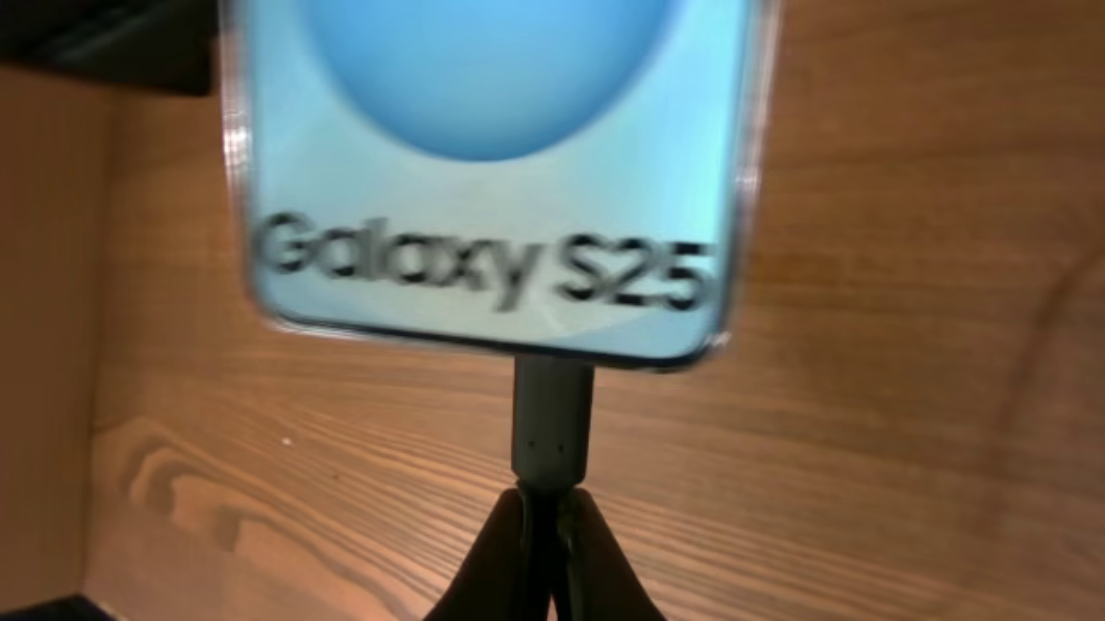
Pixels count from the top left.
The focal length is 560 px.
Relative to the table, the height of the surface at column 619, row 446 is 0.0 cm.
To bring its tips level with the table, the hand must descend 20.9 cm.
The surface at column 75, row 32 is 25.5 cm above the table.
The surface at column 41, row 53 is 25.7 cm above the table.
